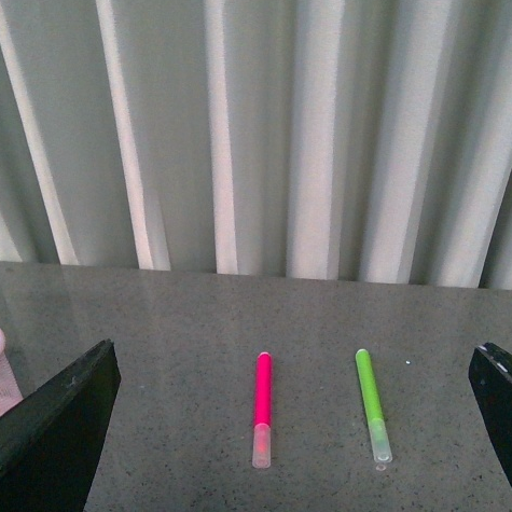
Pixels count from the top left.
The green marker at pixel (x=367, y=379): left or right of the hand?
right
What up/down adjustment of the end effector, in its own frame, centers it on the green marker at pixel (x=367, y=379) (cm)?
26.4 down
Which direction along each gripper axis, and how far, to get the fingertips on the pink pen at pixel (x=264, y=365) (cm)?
0.5 right / 26.3 down / 26.8 forward
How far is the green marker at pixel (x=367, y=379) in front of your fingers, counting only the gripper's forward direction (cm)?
24.9
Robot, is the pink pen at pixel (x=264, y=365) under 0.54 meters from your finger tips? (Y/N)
Y
